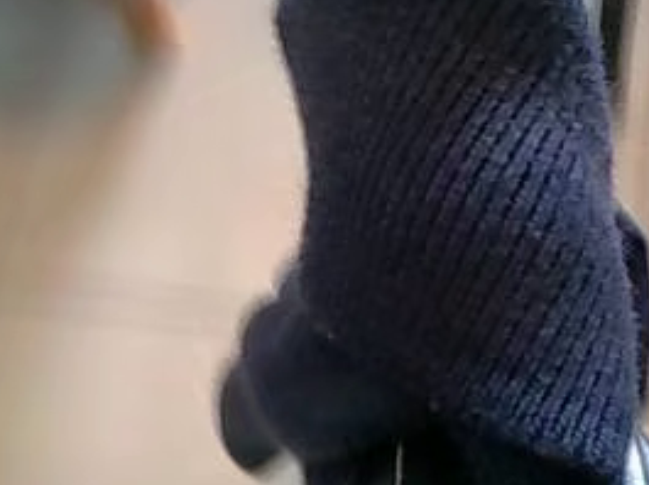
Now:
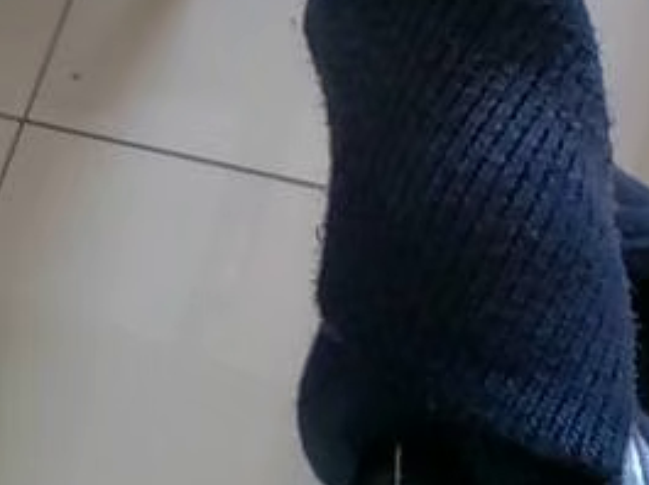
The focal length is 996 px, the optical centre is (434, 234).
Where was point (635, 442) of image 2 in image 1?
on the gripper
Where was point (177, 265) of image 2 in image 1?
[144, 411]
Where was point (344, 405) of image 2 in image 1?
on the gripper
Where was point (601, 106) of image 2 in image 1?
on the gripper
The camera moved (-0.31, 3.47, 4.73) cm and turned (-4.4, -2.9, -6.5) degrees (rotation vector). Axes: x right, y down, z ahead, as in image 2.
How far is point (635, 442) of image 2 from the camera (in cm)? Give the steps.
Match in image 1: it moves with the camera, so can't triangulate
Depth ≈ 8.4 cm
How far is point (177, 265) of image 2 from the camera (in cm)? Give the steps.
Match in image 1: (144, 411)
Lens distortion: small
With the camera's turn undone = (144, 411) rotated by (4.4, 2.9, 6.5) degrees = (187, 301)
Disparity in y = 301 − 265 = 36 px
Pixels from centre = 301 − 234 = 67 px
Depth = (focal length × move down − pixels from centre × move ahead) ÷ disparity = (996 × 3.47 − 67 × 4.73) ÷ 36 = (3456.12 − 316.91) ÷ 36 = 3139.21 ÷ 36 = 87.2 cm
